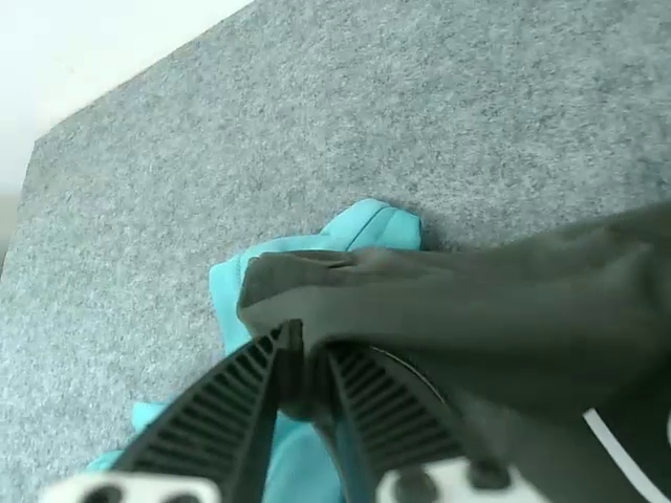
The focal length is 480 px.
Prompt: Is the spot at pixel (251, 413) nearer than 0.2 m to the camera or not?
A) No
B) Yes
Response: B)

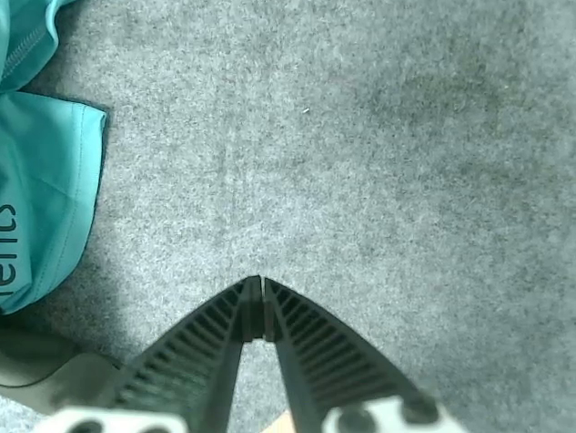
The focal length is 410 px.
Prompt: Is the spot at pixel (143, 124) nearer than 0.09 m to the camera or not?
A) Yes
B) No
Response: B)

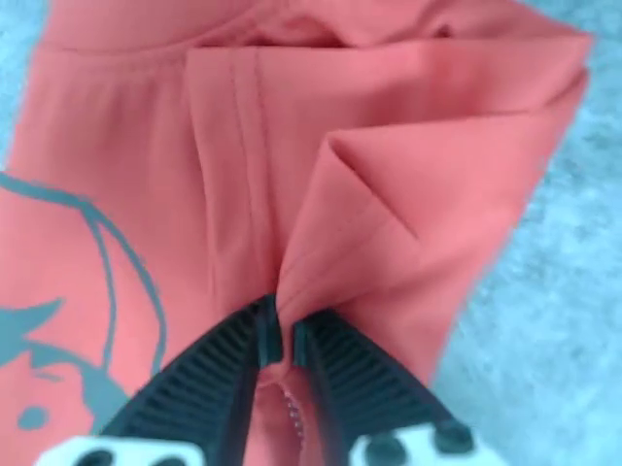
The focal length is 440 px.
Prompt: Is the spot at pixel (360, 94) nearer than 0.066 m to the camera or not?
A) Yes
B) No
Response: B)

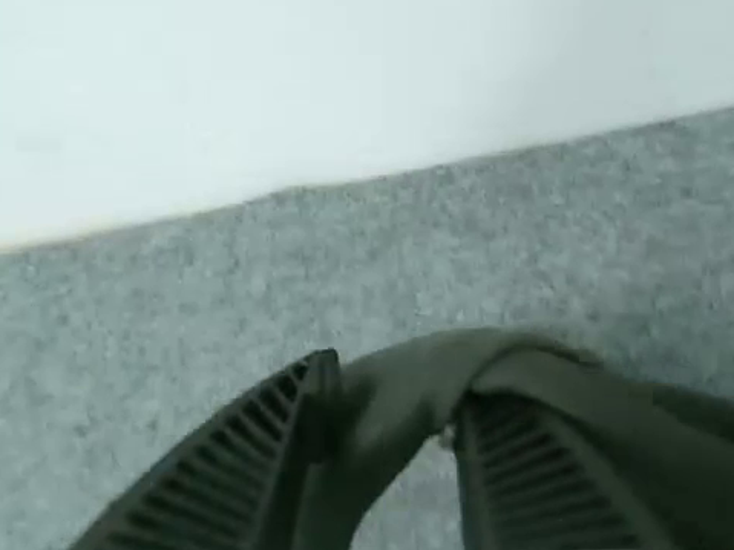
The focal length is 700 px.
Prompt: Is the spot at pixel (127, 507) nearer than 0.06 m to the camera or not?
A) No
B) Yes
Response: A)

